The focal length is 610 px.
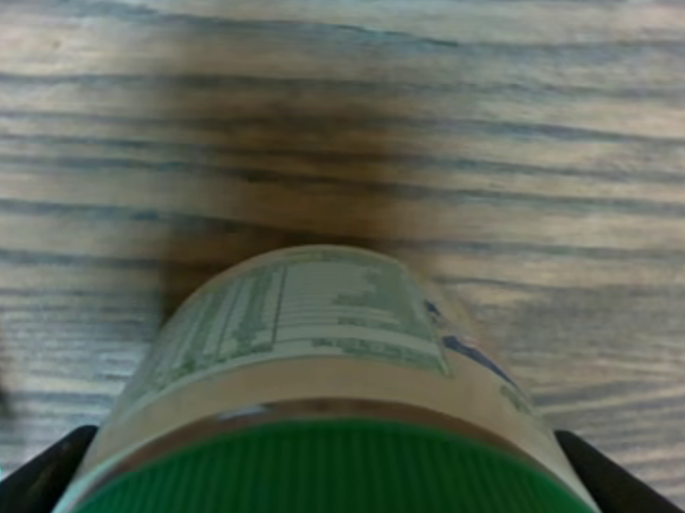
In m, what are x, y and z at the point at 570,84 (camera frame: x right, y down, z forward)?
(0.041, -0.031, 0.107)

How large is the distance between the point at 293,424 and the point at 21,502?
33mm

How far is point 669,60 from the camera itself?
0.352 ft

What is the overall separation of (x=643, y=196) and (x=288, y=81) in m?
0.069

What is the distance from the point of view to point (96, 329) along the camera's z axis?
0.379 feet

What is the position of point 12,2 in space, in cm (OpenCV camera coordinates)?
(-5.5, -4.3, 9.8)

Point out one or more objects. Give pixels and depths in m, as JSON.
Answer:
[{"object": "green-lidded jar", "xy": [321, 344], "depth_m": 0.078}]

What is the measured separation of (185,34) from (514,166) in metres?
0.063

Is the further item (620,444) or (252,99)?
(620,444)

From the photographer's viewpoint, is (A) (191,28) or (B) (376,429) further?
(A) (191,28)

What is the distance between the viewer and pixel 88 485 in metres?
0.066

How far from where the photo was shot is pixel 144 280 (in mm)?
113

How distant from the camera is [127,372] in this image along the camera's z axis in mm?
118

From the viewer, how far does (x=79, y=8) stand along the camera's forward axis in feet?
0.326

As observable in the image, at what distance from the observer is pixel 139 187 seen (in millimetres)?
108

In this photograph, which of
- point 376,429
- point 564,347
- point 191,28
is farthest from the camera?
point 564,347

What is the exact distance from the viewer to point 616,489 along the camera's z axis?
7.3 centimetres

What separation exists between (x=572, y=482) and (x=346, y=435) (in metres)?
0.028
